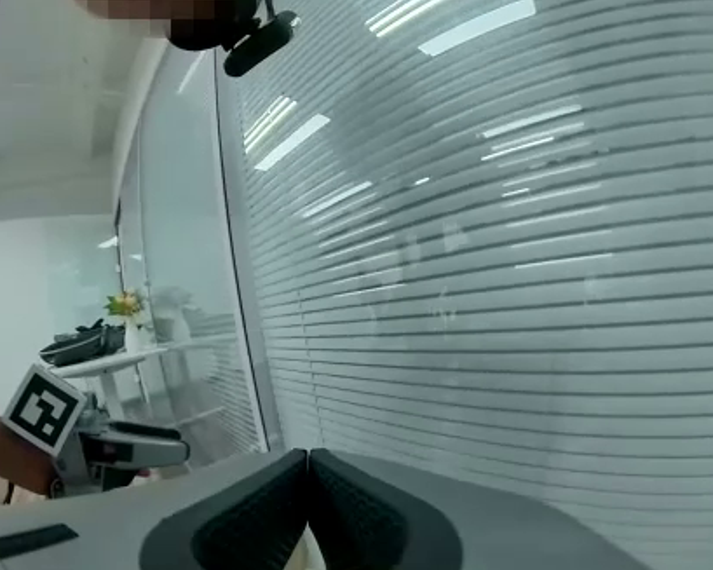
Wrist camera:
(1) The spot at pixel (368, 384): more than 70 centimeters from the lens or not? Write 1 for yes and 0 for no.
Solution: 0
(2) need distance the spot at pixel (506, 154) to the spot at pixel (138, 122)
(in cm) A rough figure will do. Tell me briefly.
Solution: roughly 164 centimeters
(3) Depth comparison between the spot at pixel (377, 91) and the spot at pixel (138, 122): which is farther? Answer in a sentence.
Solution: The spot at pixel (138, 122) is further away.
